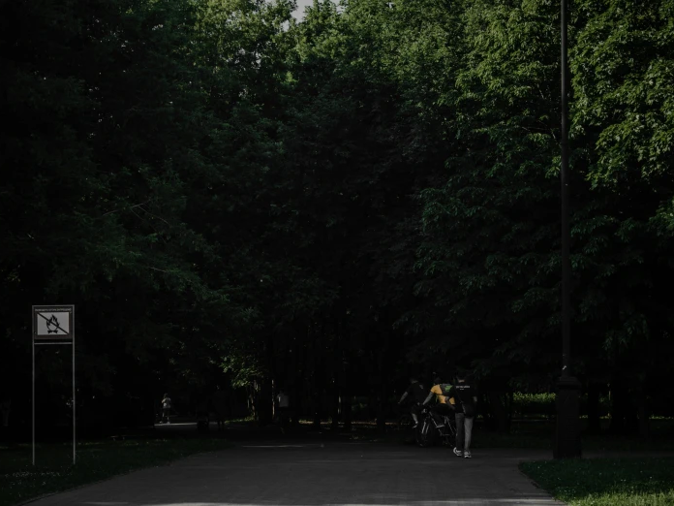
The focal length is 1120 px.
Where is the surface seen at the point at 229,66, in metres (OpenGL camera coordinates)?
(-4.01, 6.93, -41.56)

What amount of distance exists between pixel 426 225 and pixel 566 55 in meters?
9.50

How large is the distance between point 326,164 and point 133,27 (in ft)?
24.3

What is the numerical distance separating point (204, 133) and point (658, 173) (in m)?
14.9

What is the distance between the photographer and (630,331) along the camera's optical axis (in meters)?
27.6

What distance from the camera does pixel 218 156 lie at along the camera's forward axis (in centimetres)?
3634

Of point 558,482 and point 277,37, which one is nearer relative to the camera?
point 558,482

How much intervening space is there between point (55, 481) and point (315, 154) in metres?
19.8

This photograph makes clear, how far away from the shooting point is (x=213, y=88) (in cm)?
3946

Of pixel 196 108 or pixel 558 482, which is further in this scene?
pixel 196 108

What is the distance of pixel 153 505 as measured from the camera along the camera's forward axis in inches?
545

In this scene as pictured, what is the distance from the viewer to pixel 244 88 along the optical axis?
41.2 meters

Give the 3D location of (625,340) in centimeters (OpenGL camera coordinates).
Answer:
(709, -216, -2762)

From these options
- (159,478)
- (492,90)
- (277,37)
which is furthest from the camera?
(277,37)

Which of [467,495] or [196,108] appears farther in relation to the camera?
[196,108]

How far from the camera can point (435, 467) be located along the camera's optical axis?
66.8ft

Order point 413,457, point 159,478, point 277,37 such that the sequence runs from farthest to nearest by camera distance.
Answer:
point 277,37
point 413,457
point 159,478

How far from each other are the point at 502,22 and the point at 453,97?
8.41 ft

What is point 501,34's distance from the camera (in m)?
30.1

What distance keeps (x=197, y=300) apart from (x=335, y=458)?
10.2 meters

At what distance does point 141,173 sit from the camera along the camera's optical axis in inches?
1270

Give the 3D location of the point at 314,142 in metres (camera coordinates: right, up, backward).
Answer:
(-0.72, 3.52, -35.49)

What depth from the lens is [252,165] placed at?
3585 centimetres
